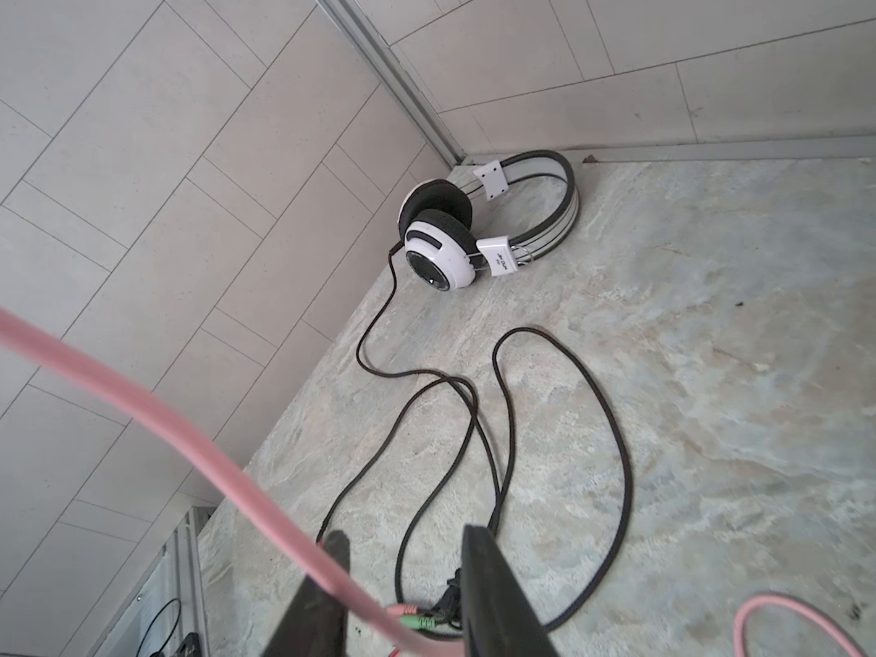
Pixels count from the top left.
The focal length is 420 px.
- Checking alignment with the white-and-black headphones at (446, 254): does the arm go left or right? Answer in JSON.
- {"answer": "right"}
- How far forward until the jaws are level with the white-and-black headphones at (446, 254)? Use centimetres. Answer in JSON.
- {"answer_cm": 38.4}
